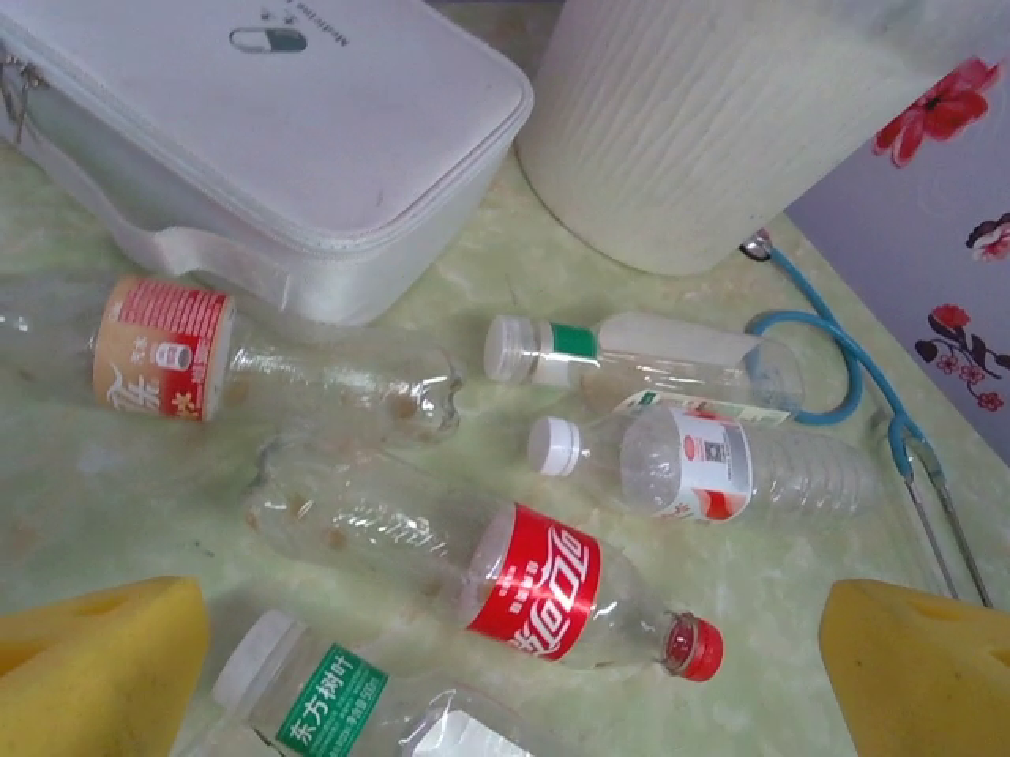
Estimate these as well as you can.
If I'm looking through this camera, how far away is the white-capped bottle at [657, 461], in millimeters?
Depth: 340 mm.
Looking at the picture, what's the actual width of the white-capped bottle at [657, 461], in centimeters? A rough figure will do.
6 cm wide.
